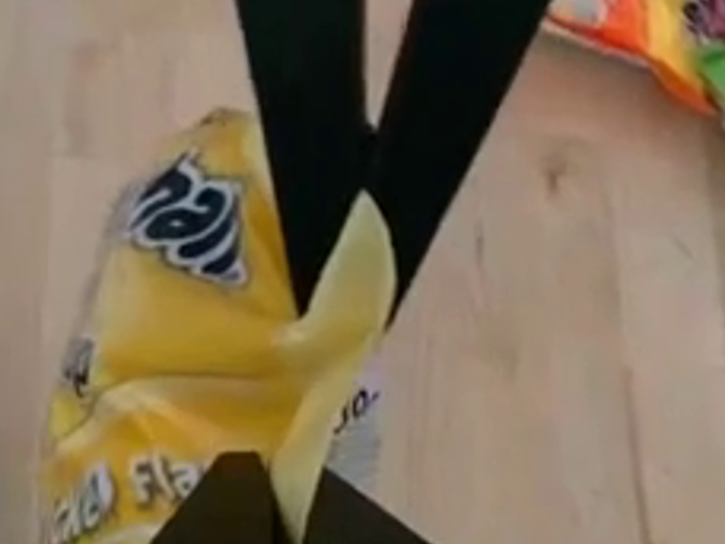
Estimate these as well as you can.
Q: Please determine whether the spot at [166, 376] is closer to the camera than the spot at [4, 198].
A: Yes
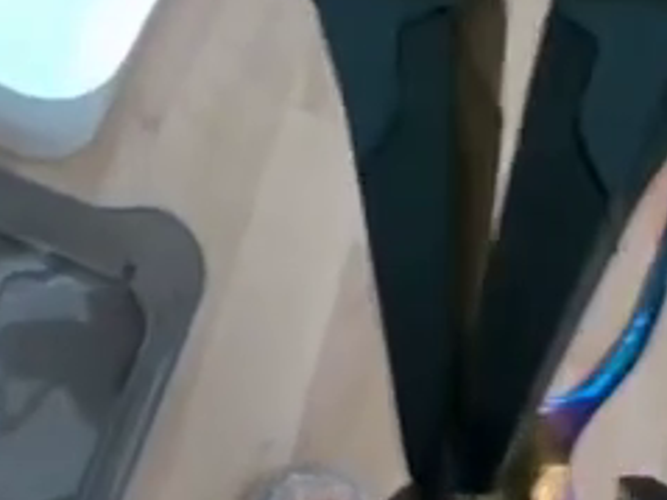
Q: Please determine whether the spot at [129, 32] is closer to the camera than the spot at [567, 216].
A: No
